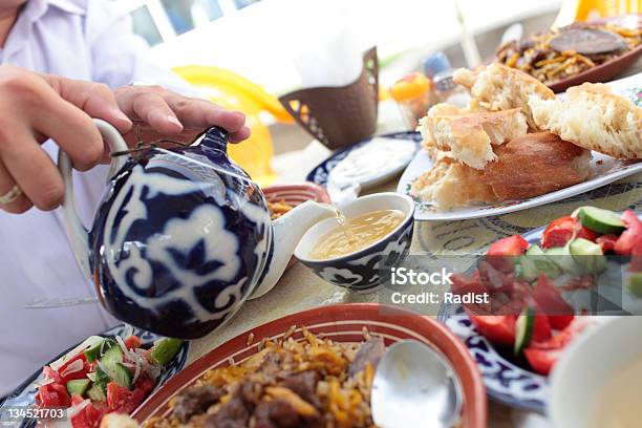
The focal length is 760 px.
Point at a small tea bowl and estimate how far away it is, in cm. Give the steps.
Position in the image: (366, 257)
Edge pixels: (316, 274), (413, 213)
Size in the image = √((413 - 316)² + (274 - 213)²) = 115 px
Real size ≈ 9.8 cm
Distance from the camera = focal length · real size / size in the image = 760 · 9.8 / 115 = 64.8 cm
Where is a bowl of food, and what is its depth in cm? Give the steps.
Position in the image: (577, 51)
Edge pixels: (497, 61), (641, 41)
Size in the image = √((641 - 497)² + (61 - 41)²) = 145 px
Real size ≈ 17.4 cm
Distance from the camera = focal length · real size / size in the image = 760 · 17.4 / 145 = 91.2 cm
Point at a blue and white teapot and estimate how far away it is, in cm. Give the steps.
Position in the image: (182, 235)
Edge pixels: (68, 227), (333, 214)
Size in the image = √((333 - 68)² + (227 - 214)²) = 265 px
Real size ≈ 19.3 cm
Distance from the camera = focal length · real size / size in the image = 760 · 19.3 / 265 = 55.4 cm
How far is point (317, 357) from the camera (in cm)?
55.6
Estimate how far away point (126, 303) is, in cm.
55.1
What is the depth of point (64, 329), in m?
0.92
